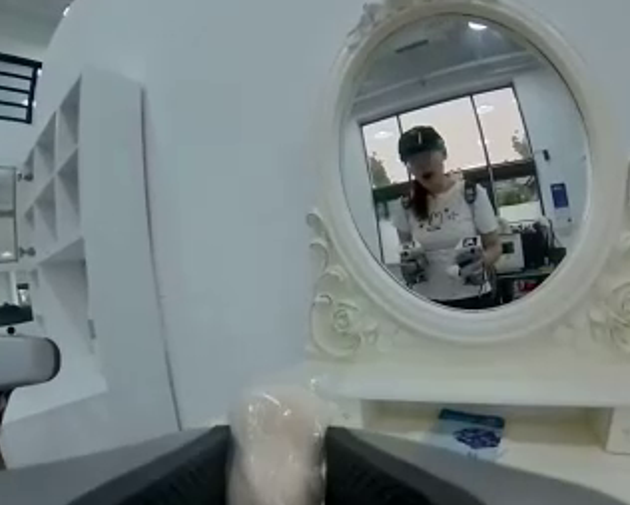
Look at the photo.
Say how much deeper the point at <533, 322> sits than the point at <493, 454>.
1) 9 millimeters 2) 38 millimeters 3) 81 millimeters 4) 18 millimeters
3) 81 millimeters
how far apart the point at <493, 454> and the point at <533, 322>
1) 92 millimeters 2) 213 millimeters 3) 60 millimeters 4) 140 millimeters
2) 213 millimeters
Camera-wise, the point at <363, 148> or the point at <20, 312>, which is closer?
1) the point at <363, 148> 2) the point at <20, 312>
1) the point at <363, 148>
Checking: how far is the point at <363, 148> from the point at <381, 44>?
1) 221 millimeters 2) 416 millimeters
1) 221 millimeters
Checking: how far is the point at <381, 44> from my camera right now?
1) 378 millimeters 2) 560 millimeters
2) 560 millimeters
